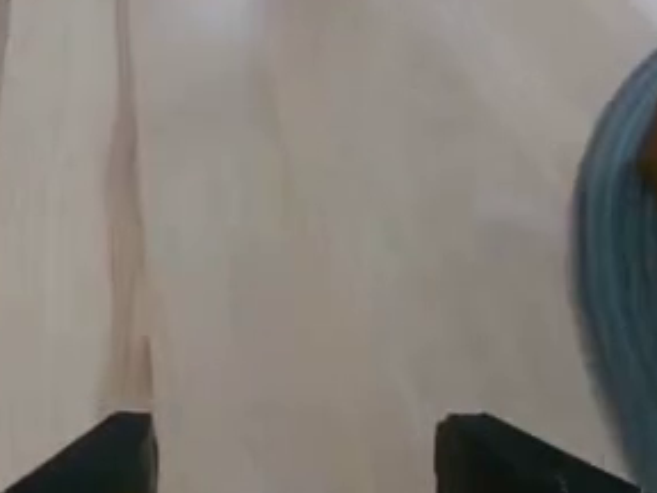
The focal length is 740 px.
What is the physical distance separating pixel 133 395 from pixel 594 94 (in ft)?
0.587

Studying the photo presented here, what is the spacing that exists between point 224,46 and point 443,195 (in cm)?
10.6

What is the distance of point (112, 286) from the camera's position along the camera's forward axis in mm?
192

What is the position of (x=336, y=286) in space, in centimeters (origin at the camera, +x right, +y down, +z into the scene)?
(0.1, 1.1, 19.5)

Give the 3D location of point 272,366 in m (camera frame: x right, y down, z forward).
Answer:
(-0.014, 0.028, 0.176)

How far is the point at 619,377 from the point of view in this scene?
0.178 metres

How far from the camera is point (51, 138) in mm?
235

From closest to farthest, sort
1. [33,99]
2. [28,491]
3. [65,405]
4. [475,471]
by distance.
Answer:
1. [28,491]
2. [475,471]
3. [65,405]
4. [33,99]

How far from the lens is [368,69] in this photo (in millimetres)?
268

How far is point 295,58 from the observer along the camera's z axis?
27.1cm

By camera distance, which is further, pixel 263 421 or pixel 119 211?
pixel 119 211

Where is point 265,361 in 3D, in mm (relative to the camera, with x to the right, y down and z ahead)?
(-15, 28, 177)

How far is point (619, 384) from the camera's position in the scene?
17.7 cm

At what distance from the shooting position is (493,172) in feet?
0.754

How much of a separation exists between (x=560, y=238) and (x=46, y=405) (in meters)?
0.140

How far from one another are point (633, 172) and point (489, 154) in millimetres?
40

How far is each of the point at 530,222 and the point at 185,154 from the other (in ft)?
0.337

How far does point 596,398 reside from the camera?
0.573 feet

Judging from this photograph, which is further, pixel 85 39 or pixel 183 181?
pixel 85 39

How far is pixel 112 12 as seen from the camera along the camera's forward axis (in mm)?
292

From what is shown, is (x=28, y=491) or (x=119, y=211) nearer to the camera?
(x=28, y=491)

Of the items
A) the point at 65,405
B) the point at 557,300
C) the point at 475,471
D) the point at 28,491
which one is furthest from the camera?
the point at 557,300

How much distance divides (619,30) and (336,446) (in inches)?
7.91
